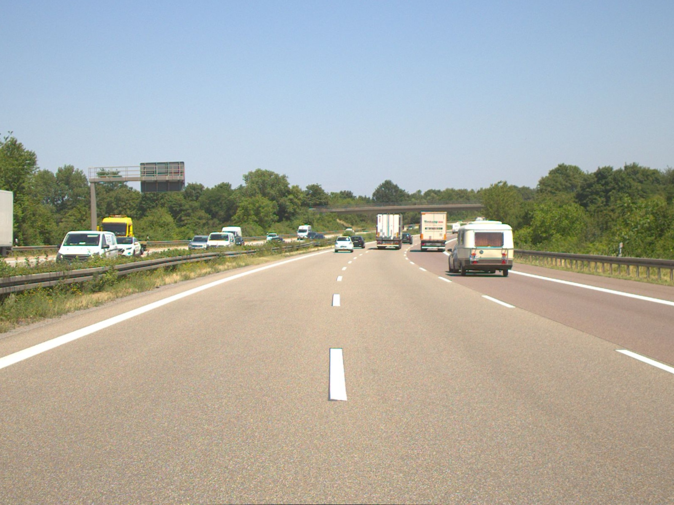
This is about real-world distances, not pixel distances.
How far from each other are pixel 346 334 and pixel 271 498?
1370cm

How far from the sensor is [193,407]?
12678mm

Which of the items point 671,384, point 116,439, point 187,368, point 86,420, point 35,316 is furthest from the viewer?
point 35,316

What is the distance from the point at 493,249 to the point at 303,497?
4682cm

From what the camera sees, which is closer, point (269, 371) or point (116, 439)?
point (116, 439)

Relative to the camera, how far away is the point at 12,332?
22958mm

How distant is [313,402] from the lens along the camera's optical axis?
1316cm

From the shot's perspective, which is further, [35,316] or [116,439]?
[35,316]

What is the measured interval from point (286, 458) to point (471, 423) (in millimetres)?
2322

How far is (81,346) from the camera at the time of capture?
19408mm

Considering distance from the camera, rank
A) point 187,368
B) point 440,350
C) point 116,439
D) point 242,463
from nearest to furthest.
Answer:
1. point 242,463
2. point 116,439
3. point 187,368
4. point 440,350

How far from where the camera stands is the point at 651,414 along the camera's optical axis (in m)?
12.5

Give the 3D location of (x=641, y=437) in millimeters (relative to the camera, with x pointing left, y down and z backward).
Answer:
(-2333, 1408, -11092)

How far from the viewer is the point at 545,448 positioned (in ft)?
34.6

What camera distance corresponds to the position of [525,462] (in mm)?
9846

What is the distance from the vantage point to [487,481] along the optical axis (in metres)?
9.00

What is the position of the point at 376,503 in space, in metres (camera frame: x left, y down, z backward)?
(-0.22, 1.42, -8.20)

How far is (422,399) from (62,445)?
4105 mm

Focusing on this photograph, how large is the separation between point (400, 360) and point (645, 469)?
26.8 feet

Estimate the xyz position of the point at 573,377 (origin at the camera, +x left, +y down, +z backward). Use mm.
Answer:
(-2576, 1356, -15758)

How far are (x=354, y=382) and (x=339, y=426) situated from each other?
345 cm

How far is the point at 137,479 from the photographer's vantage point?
29.2 ft

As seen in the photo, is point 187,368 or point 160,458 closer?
point 160,458
